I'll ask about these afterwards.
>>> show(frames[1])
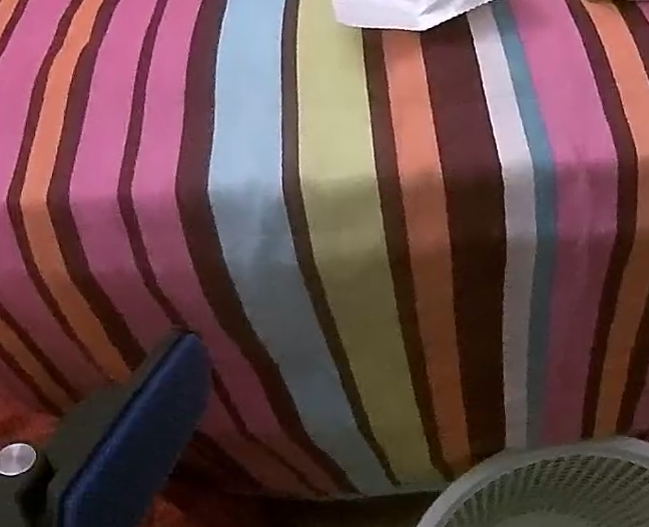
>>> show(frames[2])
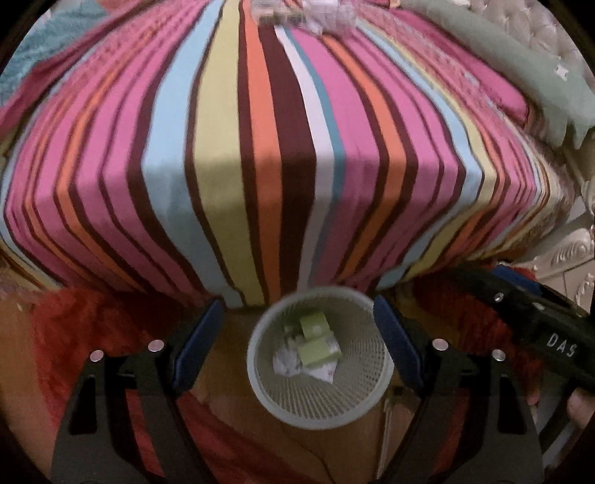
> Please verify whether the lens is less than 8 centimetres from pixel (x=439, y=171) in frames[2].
Nope
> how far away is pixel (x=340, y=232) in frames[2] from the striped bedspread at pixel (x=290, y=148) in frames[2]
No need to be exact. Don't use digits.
Ten centimetres
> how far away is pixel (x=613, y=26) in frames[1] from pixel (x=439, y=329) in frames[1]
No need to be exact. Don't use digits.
Seventeen centimetres
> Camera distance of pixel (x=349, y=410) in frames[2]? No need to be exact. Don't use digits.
Thirty-one centimetres
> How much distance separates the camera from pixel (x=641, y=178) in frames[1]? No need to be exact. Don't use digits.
Twenty-three centimetres
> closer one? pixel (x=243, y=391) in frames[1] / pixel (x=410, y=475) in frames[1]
Pixel (x=243, y=391) in frames[1]
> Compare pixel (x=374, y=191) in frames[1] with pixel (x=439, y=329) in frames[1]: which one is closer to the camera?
Pixel (x=374, y=191) in frames[1]
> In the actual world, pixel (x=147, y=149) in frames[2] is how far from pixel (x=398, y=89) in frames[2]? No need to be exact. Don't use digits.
Twenty-three centimetres
